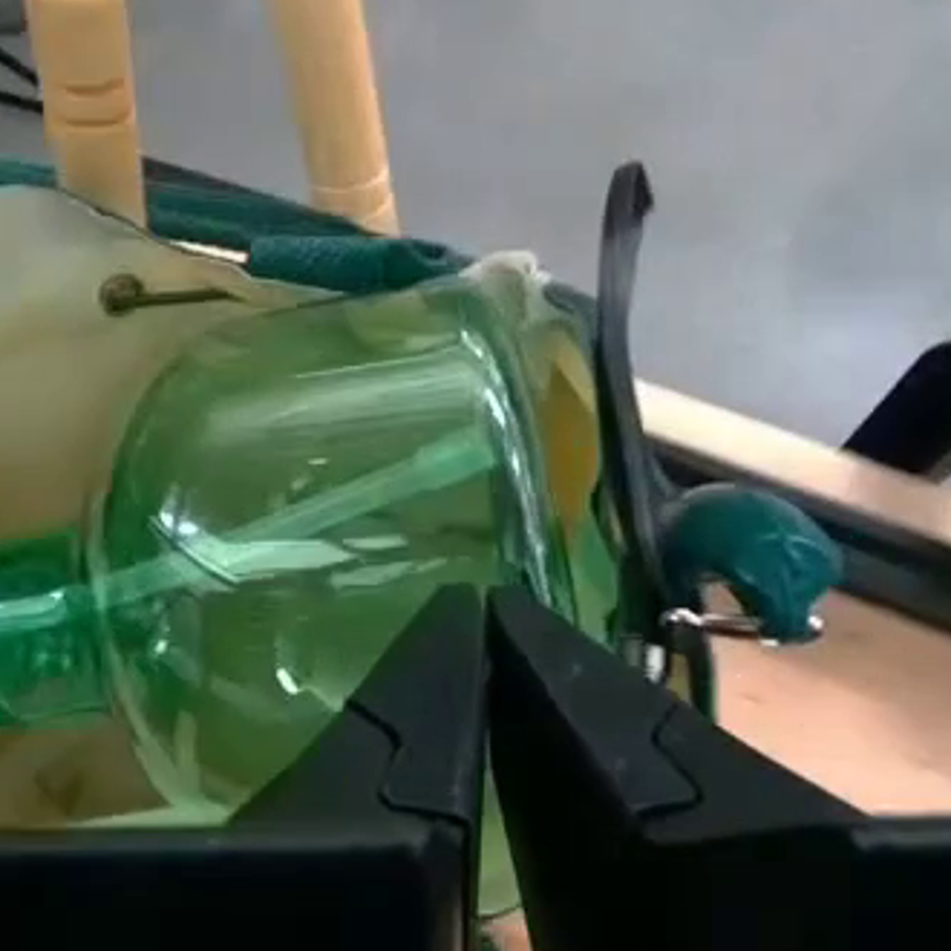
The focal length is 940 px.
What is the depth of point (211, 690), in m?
0.137
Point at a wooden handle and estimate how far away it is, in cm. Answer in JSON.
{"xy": [105, 116], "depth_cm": 17.4}
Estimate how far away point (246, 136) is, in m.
1.449
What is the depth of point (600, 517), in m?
0.157
